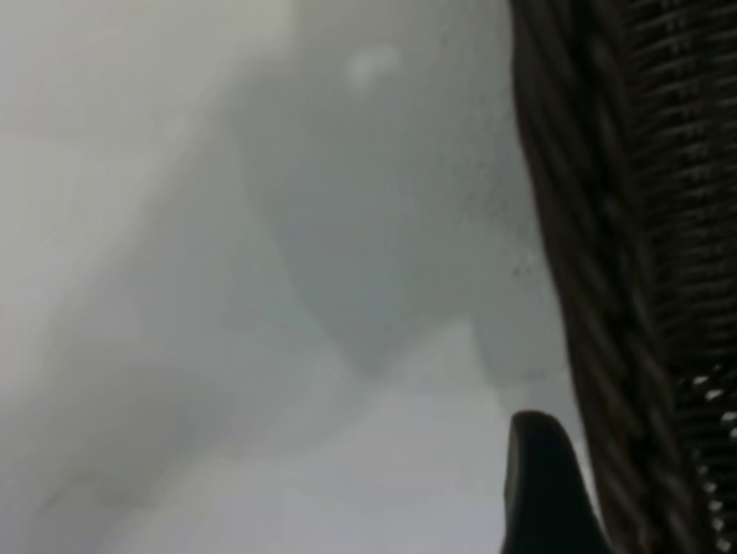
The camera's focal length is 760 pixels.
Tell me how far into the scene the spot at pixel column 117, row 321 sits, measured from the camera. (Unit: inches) 9.0in
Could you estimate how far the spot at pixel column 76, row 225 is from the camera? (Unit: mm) 218mm
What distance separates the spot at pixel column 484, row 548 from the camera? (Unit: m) 0.264m
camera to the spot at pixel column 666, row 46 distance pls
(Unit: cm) 20.7cm
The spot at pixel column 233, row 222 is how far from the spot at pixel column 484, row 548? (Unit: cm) 14.3cm
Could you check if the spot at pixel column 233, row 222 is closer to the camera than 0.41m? Yes
